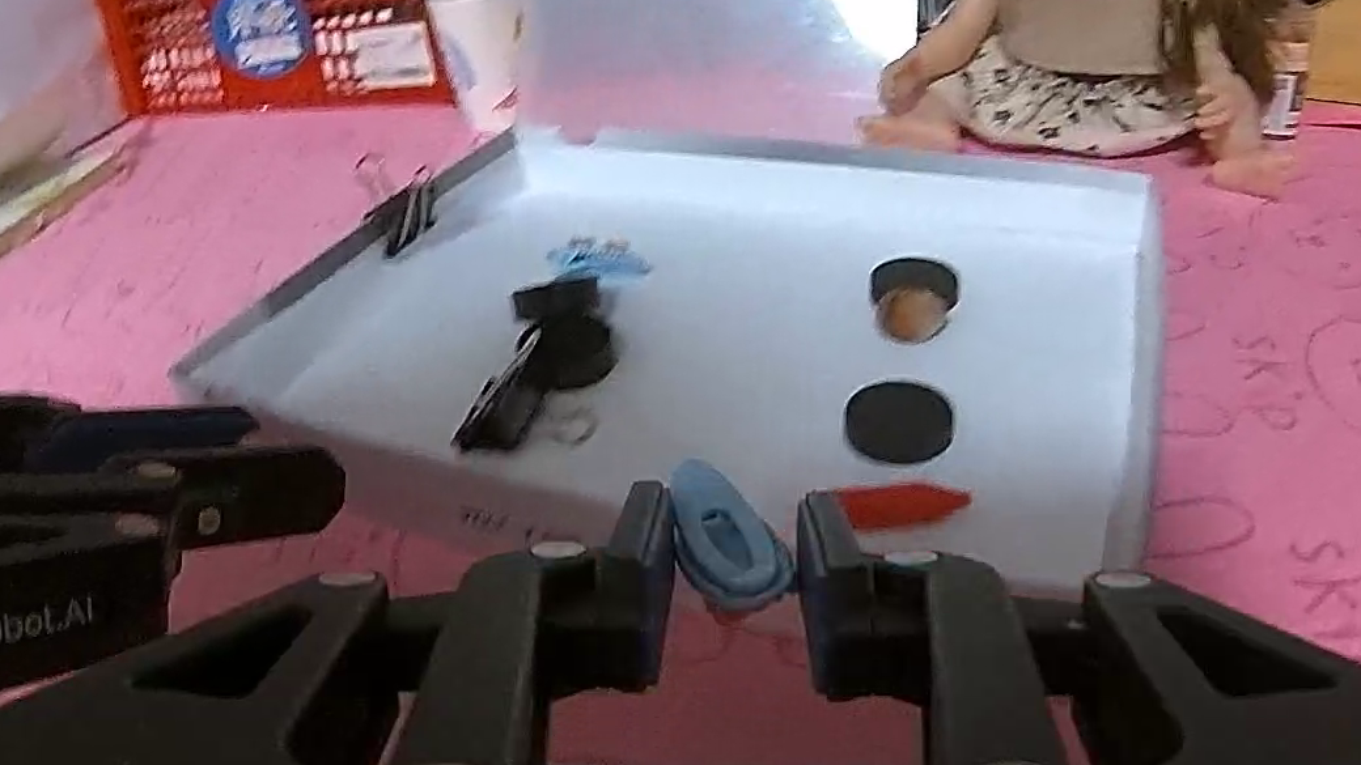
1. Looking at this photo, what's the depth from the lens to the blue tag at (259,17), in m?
Maybe 0.651 m.
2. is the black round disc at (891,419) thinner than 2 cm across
no
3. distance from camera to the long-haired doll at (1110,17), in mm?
It's roughly 447 mm from the lens.
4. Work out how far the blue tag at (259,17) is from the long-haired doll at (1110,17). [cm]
Looks like 58.0 cm.
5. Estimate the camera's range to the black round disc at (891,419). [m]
Depth: 0.288 m.
